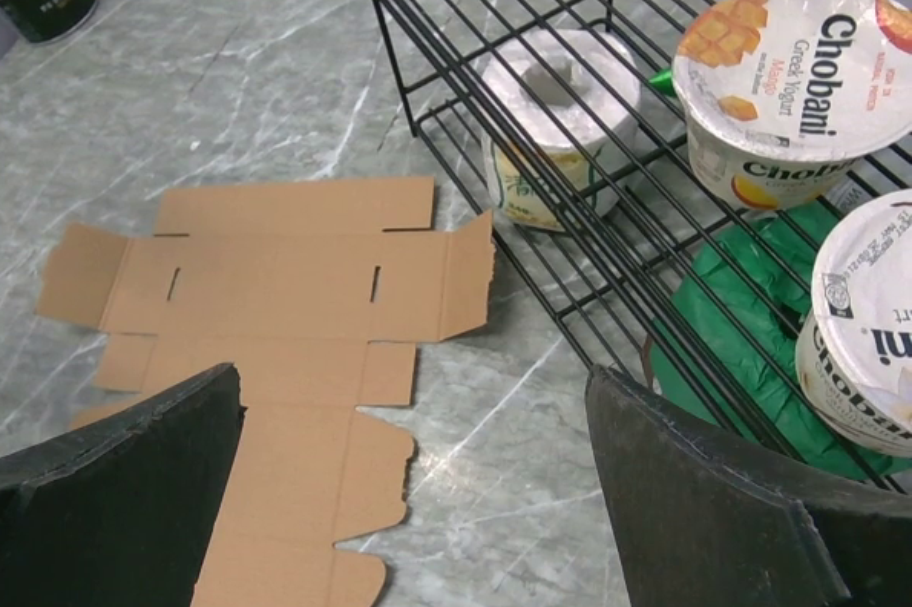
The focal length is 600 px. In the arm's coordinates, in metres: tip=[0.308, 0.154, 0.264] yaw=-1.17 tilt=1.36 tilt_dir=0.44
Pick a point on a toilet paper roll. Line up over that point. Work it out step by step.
Toilet paper roll: pixel (577, 114)
Spot straight below the gripper: (512, 520)
Offset right in the image ~ 0.062 m
Offset up in the image ~ 0.212 m
Image right, in the arm's axes = (cos(yaw), sin(yaw)) = (cos(-1.17), sin(-1.17)) = (0.390, -0.921)
Image up, in the arm's axes = (-sin(yaw), cos(yaw)) = (0.921, 0.390)
Move = offset right * image right + offset up * image up = 0.062 * (0.390, -0.921) + 0.212 * (0.921, 0.390) = (0.219, 0.026) m
Goal = tip + move = (0.308, 0.154) + (0.219, 0.026) = (0.527, 0.180) m
Length of the move = sqrt(0.219**2 + 0.026**2) = 0.221 m
Lined up before the move (within 0.02 m)? 0.221 >= 0.02, so no
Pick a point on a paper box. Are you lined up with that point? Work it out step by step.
Paper box: pixel (261, 339)
Spot straight below the gripper: (512, 520)
Offset right in the image ~ -0.183 m
Offset up in the image ~ 0.135 m
Image right, in the arm's axes = (cos(yaw), sin(yaw)) = (cos(-1.17), sin(-1.17)) = (0.390, -0.921)
Image up, in the arm's axes = (-sin(yaw), cos(yaw)) = (0.921, 0.390)
Move = offset right * image right + offset up * image up = -0.183 * (0.390, -0.921) + 0.135 * (0.921, 0.390) = (0.053, 0.221) m
Goal = tip + move = (0.308, 0.154) + (0.053, 0.221) = (0.361, 0.375) m
Length of the move = sqrt(0.053**2 + 0.221**2) = 0.227 m
Lined up (within 0.02 m)? 0.227 >= 0.02, so no
